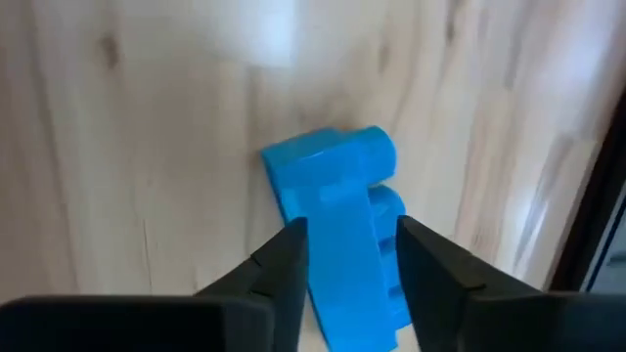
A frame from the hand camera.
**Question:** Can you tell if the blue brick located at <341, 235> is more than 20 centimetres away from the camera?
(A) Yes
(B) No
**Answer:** (B) No

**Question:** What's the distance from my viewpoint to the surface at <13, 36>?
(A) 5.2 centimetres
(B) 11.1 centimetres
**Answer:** (B) 11.1 centimetres

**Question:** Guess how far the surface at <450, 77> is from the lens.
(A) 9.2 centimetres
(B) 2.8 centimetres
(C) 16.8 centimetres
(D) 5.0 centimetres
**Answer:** (C) 16.8 centimetres

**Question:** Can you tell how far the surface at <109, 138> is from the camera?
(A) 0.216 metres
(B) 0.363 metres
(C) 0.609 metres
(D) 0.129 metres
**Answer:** (D) 0.129 metres

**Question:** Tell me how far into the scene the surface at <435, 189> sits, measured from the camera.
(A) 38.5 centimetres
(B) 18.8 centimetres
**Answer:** (B) 18.8 centimetres

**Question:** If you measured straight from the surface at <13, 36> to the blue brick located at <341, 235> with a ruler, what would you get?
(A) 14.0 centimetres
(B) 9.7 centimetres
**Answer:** (A) 14.0 centimetres

